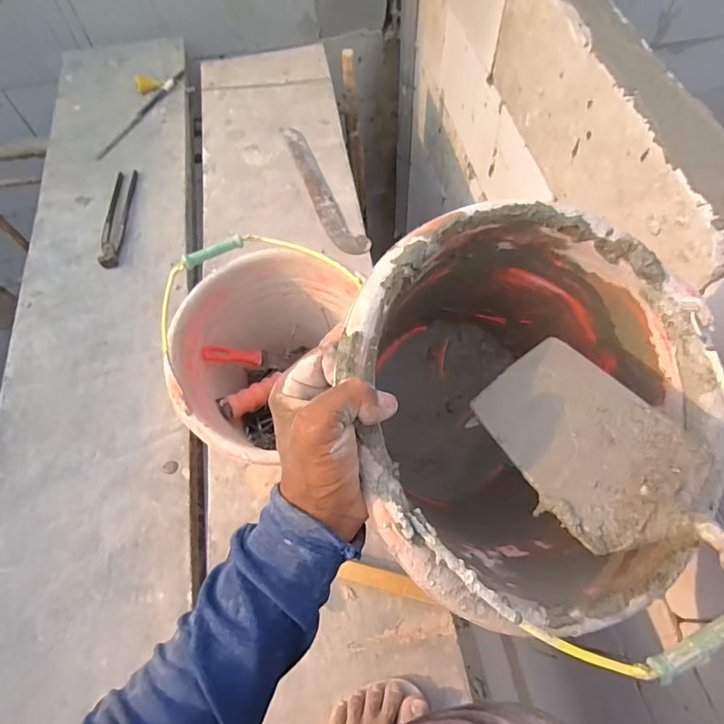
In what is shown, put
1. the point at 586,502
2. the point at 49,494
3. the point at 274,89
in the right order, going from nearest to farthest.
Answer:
the point at 586,502
the point at 49,494
the point at 274,89

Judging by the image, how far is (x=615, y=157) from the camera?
0.592m

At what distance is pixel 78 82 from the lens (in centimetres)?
117.6

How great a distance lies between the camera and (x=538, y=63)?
72.8 cm

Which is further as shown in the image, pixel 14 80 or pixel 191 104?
pixel 14 80

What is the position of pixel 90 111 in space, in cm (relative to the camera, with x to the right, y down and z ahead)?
(-64.7, -59.7, 112.9)

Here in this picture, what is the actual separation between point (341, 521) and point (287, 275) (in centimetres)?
43.7

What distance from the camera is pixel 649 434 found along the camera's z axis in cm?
31.2

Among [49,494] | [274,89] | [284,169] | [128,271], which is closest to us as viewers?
[49,494]

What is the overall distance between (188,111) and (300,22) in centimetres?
51.9

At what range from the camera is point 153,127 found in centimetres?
107.8

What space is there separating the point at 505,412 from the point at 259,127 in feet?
3.168

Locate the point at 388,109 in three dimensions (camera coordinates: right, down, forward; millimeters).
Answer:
(91, -872, 1637)

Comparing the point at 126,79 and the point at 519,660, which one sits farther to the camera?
the point at 519,660

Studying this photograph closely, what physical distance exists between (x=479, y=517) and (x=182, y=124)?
106.8 centimetres

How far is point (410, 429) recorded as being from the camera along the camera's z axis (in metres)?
0.491

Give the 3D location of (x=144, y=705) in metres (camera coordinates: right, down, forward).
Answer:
(-0.121, 0.191, 0.264)

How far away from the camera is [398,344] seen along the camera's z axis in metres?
0.498

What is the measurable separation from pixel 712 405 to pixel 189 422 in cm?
47.8

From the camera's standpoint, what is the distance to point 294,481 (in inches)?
10.67

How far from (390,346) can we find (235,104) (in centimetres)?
90.7

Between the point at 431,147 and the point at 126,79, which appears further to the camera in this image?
the point at 431,147

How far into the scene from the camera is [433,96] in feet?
4.259
